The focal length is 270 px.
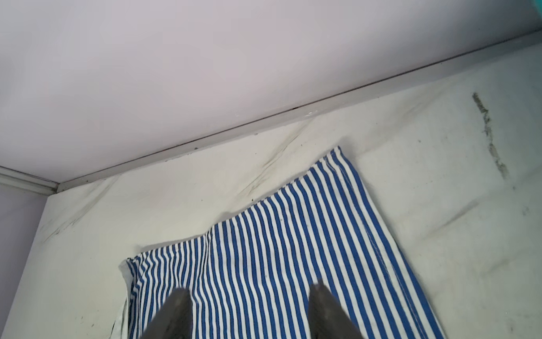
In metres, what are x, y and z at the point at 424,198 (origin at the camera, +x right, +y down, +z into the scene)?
(0.124, 0.021, 0.233)

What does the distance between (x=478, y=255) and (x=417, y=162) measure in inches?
2.93

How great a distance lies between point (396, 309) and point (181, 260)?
0.24 meters

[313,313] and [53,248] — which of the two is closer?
[313,313]

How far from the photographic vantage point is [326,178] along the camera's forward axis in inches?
10.94

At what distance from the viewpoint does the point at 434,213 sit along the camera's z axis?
0.23 meters

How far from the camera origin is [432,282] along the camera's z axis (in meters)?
0.21

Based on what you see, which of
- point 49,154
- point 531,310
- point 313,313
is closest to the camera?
point 313,313

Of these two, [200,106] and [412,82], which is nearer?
[412,82]

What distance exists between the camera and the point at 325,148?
0.29 metres

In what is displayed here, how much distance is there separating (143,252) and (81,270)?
0.535 feet

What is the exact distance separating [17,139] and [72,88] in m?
0.24

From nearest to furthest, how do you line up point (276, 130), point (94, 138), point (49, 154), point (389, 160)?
point (389, 160), point (276, 130), point (94, 138), point (49, 154)

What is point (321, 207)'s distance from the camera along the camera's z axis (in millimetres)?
272

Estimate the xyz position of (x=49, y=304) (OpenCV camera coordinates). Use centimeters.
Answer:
(-40.2, 22.8, 46.2)

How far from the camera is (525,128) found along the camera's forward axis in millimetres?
215

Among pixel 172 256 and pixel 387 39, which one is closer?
pixel 387 39

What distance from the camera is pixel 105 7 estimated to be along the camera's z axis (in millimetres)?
212

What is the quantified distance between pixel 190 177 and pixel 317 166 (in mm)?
193

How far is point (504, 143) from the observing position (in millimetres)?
218

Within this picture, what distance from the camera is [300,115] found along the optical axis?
322 mm

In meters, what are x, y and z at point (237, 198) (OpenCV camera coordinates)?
(-0.043, 0.032, 0.328)

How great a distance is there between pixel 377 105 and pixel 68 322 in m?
0.54
